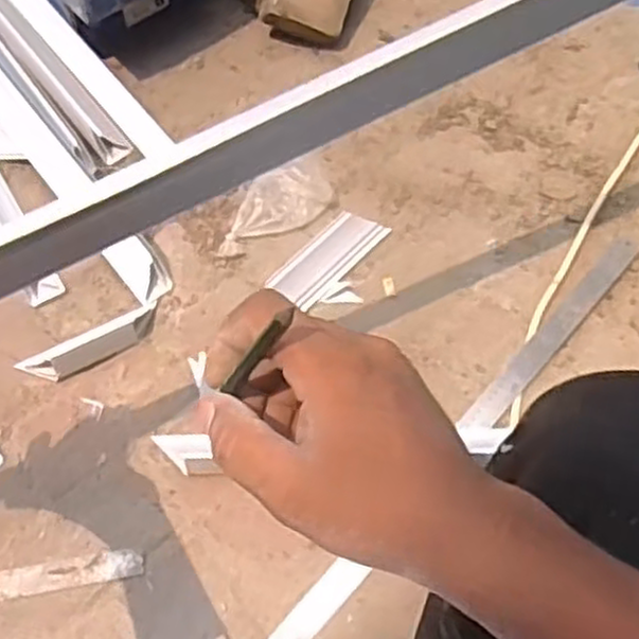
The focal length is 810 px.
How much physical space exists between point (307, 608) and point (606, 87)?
790 mm

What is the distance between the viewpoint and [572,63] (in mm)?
1142

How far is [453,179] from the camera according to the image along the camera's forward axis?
3.403 ft

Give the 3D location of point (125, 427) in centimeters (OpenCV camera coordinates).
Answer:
(-20.6, 11.4, 85.3)

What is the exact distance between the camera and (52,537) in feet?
2.583

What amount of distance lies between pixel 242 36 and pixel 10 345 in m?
0.577

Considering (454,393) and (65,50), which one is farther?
(65,50)

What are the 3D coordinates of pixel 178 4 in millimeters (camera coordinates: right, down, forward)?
(-209, -467, 1161)

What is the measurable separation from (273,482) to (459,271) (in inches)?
26.55

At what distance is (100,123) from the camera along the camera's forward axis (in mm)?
1023

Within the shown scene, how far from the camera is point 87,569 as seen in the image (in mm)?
774

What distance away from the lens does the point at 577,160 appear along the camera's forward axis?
1.052 m

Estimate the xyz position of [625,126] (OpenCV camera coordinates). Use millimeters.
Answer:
(398, -253, 1081)

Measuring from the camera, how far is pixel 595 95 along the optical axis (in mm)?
1113

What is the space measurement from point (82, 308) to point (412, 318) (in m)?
0.384

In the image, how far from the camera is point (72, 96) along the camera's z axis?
1.039 m

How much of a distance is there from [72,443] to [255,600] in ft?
0.822

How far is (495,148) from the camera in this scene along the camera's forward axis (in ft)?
3.495

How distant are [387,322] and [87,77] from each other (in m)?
0.510

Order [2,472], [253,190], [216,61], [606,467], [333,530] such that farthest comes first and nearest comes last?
[216,61]
[253,190]
[2,472]
[606,467]
[333,530]

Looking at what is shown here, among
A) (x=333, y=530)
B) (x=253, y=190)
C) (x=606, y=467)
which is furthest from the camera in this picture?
(x=253, y=190)

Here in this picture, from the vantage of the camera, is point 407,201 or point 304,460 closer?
point 304,460

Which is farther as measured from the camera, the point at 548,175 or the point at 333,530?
the point at 548,175
